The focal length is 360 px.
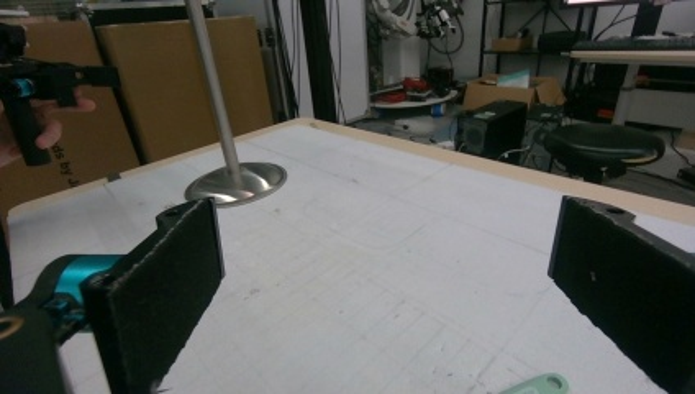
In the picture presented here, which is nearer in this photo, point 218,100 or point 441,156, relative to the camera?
point 218,100

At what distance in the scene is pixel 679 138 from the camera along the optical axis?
212.3cm

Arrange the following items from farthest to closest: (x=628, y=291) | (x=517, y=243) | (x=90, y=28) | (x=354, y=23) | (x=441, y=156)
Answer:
(x=354, y=23) > (x=90, y=28) > (x=441, y=156) > (x=517, y=243) > (x=628, y=291)

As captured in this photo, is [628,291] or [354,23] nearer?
[628,291]

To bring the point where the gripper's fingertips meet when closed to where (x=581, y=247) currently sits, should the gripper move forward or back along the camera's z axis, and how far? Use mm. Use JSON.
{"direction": "back", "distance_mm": 35}

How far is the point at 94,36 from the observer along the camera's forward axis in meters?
1.654

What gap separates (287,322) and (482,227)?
22.2 centimetres

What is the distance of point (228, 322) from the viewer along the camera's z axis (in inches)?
11.21

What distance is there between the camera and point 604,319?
0.073 m

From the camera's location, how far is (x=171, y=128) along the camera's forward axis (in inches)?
73.79

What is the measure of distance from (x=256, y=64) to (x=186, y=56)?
40.0 cm

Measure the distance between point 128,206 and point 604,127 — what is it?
1365 mm

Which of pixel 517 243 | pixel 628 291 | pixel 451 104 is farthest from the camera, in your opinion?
pixel 451 104

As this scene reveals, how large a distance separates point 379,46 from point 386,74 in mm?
252

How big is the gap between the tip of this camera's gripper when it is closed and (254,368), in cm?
18.8

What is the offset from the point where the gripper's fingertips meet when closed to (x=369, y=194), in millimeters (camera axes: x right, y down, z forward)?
(20, -9, 349)

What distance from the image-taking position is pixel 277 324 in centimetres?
27.9

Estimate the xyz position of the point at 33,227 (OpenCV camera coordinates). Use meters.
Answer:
(-0.408, 0.040, 0.460)

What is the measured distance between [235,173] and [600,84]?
9.577 ft

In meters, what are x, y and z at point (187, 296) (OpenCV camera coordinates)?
(-0.034, 0.021, 0.075)

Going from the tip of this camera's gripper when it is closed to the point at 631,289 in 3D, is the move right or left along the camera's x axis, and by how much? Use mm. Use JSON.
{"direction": "right", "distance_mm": 45}

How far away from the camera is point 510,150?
1.840 metres

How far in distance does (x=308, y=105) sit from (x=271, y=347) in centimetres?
158.4

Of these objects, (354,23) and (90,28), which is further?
(354,23)

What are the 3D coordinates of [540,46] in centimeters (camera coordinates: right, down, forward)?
(151.7, -117.6, 278.0)

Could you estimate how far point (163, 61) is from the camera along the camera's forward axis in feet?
5.805

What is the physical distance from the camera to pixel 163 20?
6.429 feet
